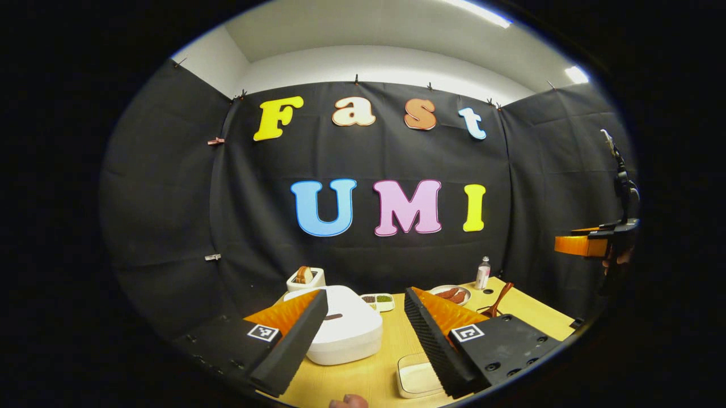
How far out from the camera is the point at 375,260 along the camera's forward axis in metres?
0.87

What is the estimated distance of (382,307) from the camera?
2.134 ft

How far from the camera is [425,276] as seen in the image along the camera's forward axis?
0.86 metres

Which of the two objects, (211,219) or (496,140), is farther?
(496,140)

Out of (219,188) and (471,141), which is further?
(471,141)

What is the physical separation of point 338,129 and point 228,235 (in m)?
0.89

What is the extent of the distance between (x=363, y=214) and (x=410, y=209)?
234 millimetres

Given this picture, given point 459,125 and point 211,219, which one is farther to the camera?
point 459,125

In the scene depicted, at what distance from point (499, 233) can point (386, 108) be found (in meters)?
1.08

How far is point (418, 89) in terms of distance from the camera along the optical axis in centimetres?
88.3

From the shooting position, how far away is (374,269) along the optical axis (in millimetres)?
870

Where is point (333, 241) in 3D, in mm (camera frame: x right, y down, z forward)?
(-147, 183, 858)

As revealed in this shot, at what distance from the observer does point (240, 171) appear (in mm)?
806

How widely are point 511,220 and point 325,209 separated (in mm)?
1116

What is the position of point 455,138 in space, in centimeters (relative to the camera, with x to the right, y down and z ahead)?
(52.5, -45.1, 87.3)

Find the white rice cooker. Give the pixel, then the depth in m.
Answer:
(346, 334), 0.306 m

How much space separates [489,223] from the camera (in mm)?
872

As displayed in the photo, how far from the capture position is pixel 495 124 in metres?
0.85
